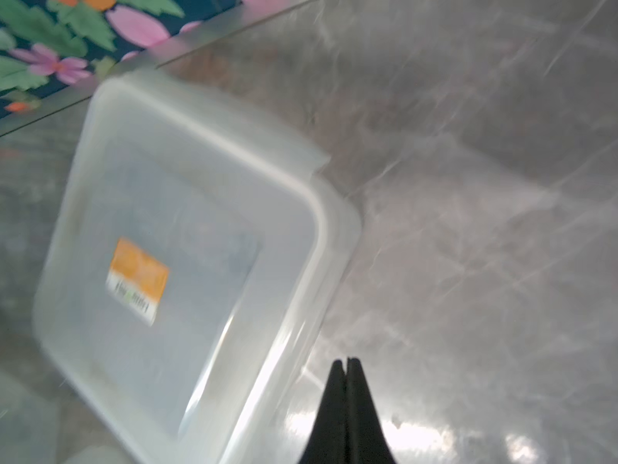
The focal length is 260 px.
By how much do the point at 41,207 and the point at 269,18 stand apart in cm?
34.7

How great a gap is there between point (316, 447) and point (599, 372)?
0.176m

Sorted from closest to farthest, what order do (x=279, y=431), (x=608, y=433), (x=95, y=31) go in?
(x=608, y=433)
(x=279, y=431)
(x=95, y=31)

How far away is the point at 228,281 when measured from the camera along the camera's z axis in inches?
5.19

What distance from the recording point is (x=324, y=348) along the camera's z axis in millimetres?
199

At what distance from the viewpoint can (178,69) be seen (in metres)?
0.256

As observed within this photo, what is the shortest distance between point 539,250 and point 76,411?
1.552ft

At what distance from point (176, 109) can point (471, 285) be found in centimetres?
19.7

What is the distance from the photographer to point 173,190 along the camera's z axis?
0.146 metres

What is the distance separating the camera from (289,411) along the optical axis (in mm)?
213

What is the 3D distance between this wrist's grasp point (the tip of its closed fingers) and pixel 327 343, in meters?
0.107

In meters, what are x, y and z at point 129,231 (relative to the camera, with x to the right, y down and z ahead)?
(-0.100, 0.000, 0.161)

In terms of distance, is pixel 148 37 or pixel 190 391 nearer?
pixel 190 391

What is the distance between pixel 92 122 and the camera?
172mm

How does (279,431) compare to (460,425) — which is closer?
(460,425)

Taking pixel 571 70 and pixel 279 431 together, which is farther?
pixel 279 431

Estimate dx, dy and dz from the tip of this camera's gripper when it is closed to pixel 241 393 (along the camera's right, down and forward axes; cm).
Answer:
(-4.3, 2.2, 3.3)

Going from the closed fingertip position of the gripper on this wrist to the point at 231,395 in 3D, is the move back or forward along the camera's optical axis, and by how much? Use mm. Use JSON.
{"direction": "forward", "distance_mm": 35}

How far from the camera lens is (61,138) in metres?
0.334

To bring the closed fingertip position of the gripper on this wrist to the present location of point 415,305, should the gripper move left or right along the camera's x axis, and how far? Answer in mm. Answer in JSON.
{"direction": "right", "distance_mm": 61}

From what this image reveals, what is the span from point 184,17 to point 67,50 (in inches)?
5.41

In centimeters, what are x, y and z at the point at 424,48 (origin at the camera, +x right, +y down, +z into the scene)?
(7.8, -11.5, 16.4)

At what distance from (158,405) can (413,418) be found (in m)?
0.156

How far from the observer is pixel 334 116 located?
19.2 centimetres

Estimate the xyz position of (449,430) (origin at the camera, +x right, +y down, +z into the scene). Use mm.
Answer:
(92, 121, 163)

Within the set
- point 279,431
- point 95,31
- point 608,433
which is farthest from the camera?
point 95,31

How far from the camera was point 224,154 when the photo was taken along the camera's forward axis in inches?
5.23
